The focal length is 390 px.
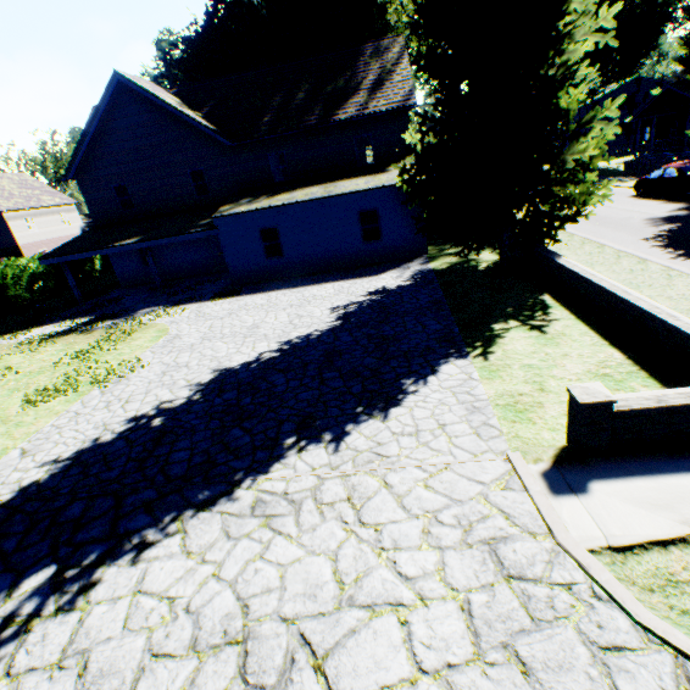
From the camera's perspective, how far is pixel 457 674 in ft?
10.9

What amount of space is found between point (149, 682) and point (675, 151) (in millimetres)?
51693

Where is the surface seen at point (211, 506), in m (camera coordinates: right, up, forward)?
(-1.97, -2.40, 5.83)

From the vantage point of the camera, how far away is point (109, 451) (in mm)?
7846

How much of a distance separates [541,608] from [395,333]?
25.0ft

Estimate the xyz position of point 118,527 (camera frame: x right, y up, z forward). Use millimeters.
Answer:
(-3304, -2674, 5797)

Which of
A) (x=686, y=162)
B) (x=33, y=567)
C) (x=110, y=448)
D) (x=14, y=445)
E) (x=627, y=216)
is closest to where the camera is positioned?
(x=33, y=567)

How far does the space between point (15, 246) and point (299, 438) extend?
5114cm

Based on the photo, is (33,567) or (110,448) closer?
(33,567)

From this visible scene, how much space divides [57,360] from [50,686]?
505 inches

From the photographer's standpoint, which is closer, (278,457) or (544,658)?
(544,658)

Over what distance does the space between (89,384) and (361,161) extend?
2693 cm

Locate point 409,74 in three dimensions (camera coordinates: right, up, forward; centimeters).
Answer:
(362, 1510, 2192)

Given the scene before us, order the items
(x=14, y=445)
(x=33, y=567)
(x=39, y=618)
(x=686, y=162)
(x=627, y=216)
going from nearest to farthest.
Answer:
(x=39, y=618) < (x=33, y=567) < (x=14, y=445) < (x=627, y=216) < (x=686, y=162)

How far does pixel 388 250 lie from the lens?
19.3 metres

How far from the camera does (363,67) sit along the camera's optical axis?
23092mm

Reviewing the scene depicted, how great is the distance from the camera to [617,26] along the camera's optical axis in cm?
4261

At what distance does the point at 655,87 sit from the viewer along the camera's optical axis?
56.7 m

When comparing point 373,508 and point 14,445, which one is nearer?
point 373,508

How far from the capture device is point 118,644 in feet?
13.6

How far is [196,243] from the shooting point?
2527cm

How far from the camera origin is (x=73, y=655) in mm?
4132

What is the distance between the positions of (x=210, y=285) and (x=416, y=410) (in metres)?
17.5
